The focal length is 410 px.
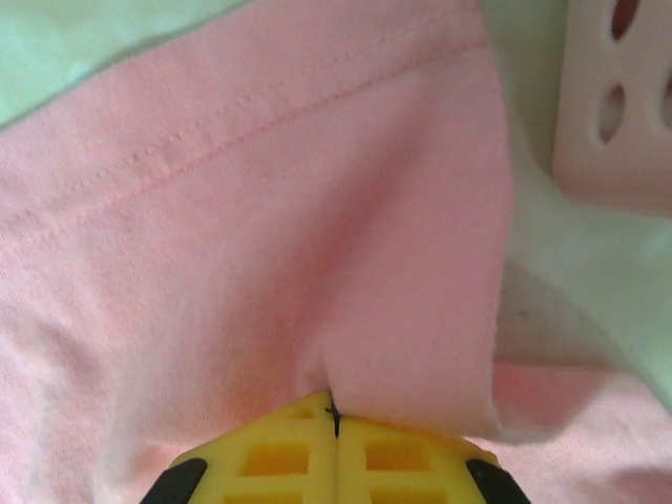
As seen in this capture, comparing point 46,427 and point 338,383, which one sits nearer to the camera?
point 338,383

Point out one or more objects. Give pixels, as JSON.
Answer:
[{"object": "basket", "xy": [620, 95]}]

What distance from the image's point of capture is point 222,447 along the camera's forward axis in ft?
0.218

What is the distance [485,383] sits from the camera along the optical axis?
2.99 inches

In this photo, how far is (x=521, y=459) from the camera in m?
0.093

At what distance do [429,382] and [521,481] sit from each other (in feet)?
0.147

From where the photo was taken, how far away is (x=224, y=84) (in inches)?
3.34

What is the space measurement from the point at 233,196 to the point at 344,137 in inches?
1.05

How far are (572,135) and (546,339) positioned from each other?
4.4 centimetres

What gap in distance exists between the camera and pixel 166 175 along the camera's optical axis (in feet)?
0.290

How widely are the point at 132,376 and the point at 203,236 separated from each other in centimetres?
3.8

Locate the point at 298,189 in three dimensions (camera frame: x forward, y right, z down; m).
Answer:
(0.085, -0.008, -0.014)

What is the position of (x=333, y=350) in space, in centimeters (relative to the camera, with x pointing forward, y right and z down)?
(8.2, -0.1, 1.9)

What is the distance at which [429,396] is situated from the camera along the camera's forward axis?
0.243 feet

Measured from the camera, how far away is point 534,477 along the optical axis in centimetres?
9.5

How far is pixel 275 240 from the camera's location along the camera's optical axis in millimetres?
86
